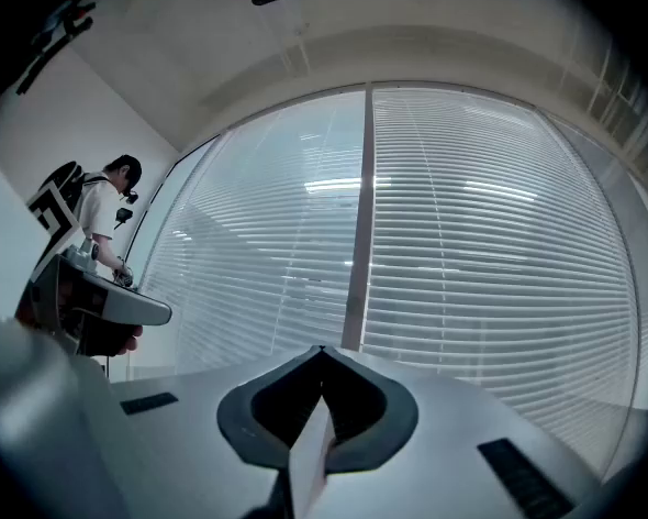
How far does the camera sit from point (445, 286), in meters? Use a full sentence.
The distance from the camera to point (445, 286) is 0.26 m.
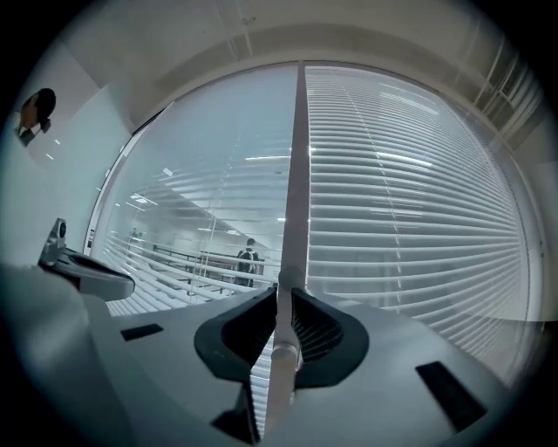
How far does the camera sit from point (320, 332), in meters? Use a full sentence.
The distance from the camera to point (320, 332) is 0.07 m.
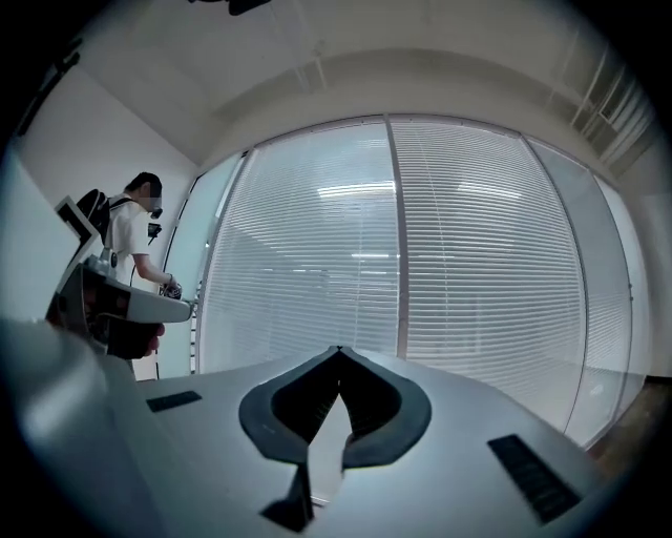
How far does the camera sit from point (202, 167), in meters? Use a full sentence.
The distance from the camera to point (202, 167) is 1.35 m.
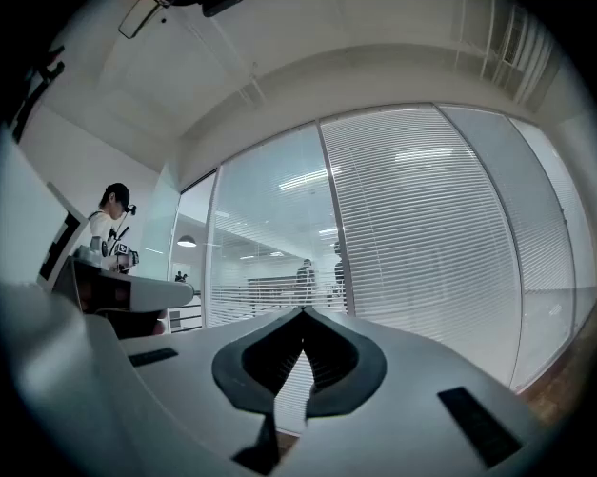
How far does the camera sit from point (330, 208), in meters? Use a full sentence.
The distance from the camera to point (330, 208) is 0.73 m.
